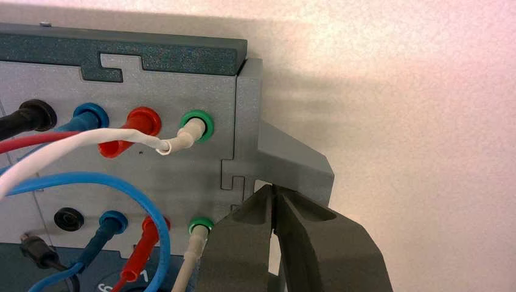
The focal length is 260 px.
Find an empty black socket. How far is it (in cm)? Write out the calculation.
Pixel: (69, 218)
Edges: (53, 219), (84, 219)
Apparent span = 84 − 53 = 31 px
Actual span ≈ 1.7 cm
Distance = focal length × actual span ÷ apparent span = 260 × 1.7 ÷ 31 = 14.3 cm
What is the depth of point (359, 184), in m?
0.218
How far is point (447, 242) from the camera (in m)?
0.241
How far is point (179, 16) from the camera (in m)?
0.169
